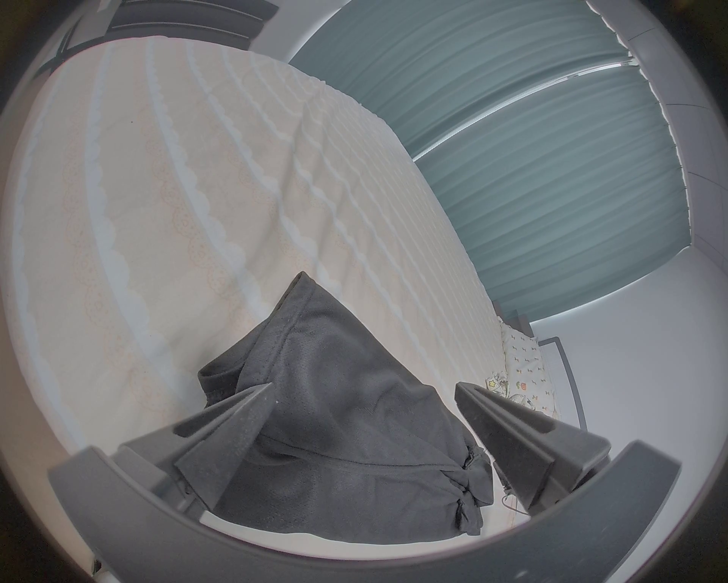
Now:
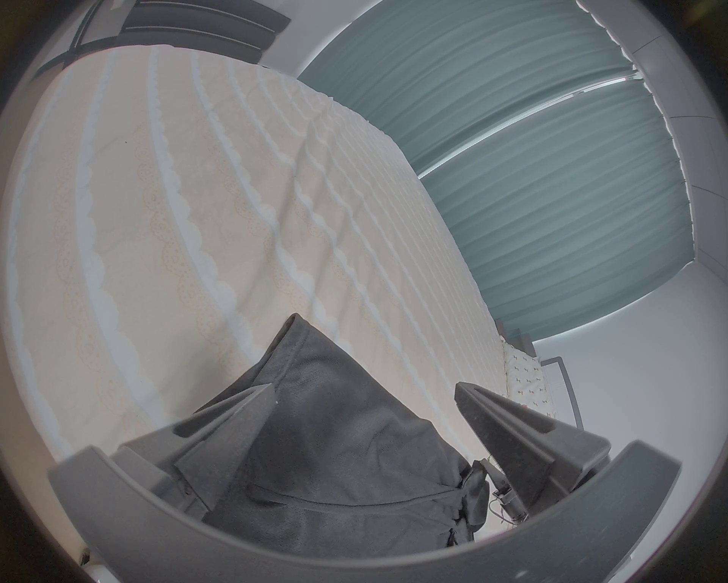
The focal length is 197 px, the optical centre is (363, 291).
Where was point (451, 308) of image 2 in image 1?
[448, 283]
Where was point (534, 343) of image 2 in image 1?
[531, 323]
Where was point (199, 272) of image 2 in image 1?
[208, 234]
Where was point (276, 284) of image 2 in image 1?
[282, 247]
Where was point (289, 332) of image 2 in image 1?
[297, 286]
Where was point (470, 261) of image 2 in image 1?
[466, 243]
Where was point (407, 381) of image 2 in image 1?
[409, 347]
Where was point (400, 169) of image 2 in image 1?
[394, 151]
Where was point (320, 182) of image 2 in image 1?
[317, 159]
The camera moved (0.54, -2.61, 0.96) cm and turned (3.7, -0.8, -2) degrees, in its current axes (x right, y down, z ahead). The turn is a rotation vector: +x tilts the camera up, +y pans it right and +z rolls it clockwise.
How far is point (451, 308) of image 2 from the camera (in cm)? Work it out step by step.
Same point in image 1: (448, 283)
Lens distortion: small
Corrected for the turn = (448, 283) rotated by (-3.7, 0.8, 2) degrees = (451, 299)
Shift in y = 299 - 308 = -9 px, too small to triangulate
Depth by eye ≈ 54.4 cm
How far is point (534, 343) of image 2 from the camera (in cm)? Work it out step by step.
Same point in image 1: (531, 323)
Lens distortion: too large to triangulate
Depth by eye ≈ 148.8 cm
